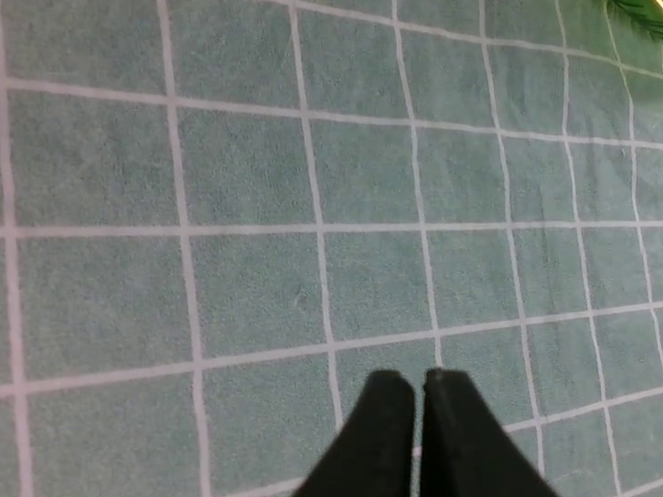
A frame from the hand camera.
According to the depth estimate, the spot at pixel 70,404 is two hundred seventeen millimetres from the camera.
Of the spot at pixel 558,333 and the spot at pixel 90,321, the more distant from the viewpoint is the spot at pixel 558,333.
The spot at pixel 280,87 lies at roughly two hundred sixty-nine millimetres from the camera.
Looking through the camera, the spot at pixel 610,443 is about three hundred forty-three millimetres away.
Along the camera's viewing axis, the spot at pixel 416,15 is three hundred ten millimetres out.
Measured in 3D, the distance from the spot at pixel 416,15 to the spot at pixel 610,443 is one hundred ninety-four millimetres.
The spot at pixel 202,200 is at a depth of two hundred forty-seven millimetres.
